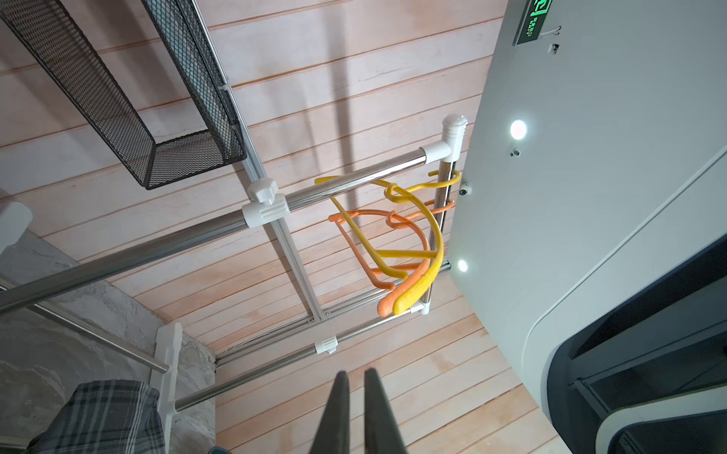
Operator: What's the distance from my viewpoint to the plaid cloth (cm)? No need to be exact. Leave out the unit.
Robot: 24
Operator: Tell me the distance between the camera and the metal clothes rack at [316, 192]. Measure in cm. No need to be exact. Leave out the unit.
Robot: 31
